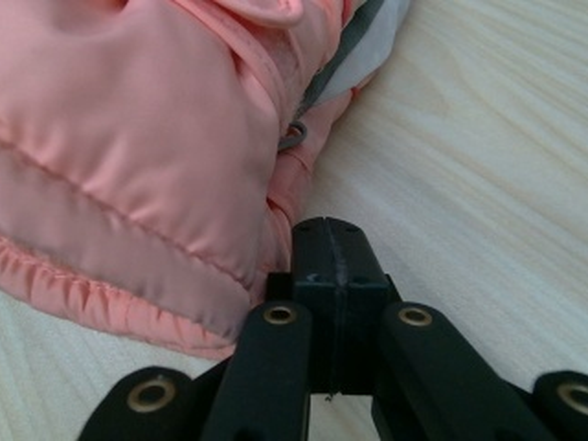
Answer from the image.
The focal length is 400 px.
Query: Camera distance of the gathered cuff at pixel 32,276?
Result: It's roughly 0.093 meters from the lens.
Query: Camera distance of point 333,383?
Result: It's roughly 0.080 meters from the lens.
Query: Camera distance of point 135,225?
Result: It's roughly 0.066 meters from the lens.
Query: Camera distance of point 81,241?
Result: It's roughly 0.061 meters from the lens.
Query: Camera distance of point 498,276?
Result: It's roughly 0.130 meters from the lens.
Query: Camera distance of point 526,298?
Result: It's roughly 0.127 meters from the lens.
